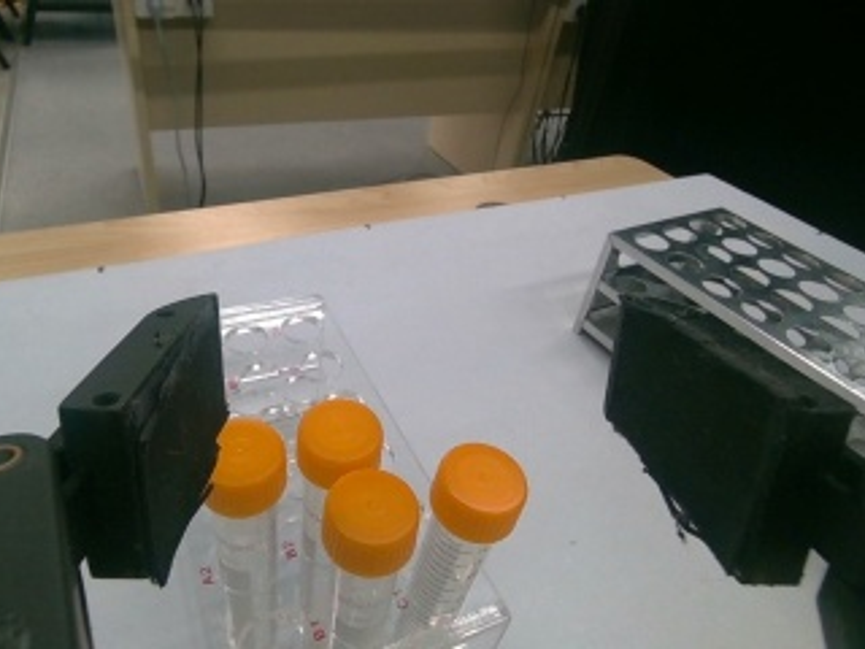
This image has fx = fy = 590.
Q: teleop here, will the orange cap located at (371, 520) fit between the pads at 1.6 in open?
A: Yes.
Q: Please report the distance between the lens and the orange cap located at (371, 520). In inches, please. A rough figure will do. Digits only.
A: 5
